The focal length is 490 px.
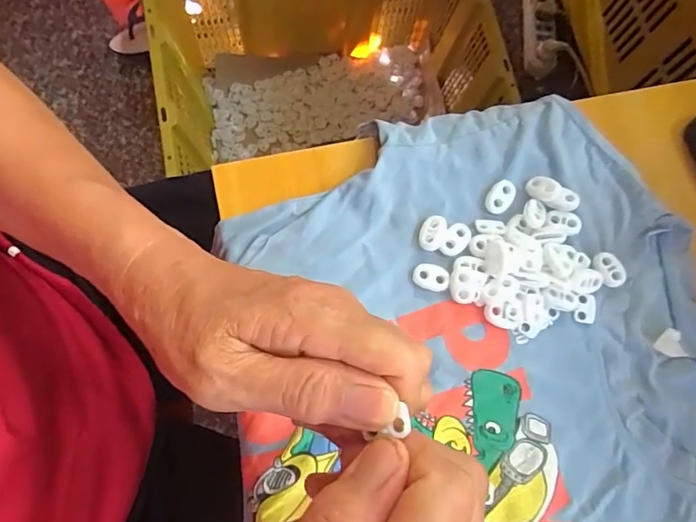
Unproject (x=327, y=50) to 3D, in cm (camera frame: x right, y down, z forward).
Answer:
(-3.9, -38.8, 89.8)

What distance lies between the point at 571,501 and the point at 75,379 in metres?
0.306

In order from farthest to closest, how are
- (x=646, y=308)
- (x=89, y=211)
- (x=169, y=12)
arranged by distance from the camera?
(x=169, y=12) > (x=646, y=308) > (x=89, y=211)

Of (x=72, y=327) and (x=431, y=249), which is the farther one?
(x=72, y=327)

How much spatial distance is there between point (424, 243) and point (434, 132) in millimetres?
77

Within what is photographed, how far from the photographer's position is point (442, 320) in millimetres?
296

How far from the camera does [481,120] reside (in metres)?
0.323

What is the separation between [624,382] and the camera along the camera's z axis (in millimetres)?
292

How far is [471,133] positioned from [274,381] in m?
0.222

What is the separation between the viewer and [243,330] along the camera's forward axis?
0.172 meters

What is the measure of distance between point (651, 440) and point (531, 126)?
0.204 meters

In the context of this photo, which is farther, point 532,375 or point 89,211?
point 532,375

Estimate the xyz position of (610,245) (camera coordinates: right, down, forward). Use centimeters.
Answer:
(16.8, -1.0, 31.3)

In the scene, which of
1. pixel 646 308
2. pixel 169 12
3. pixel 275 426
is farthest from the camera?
pixel 169 12

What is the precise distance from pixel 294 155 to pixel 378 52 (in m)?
0.672

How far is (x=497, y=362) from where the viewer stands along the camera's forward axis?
11.45 inches

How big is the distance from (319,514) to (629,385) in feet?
0.746

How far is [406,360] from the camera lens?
0.166m

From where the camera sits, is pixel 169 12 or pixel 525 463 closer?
pixel 525 463

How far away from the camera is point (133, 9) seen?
880 millimetres

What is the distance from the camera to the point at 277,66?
88.2 centimetres

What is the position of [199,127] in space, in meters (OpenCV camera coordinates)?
(-0.237, -0.214, 0.777)

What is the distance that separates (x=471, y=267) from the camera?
0.292 metres
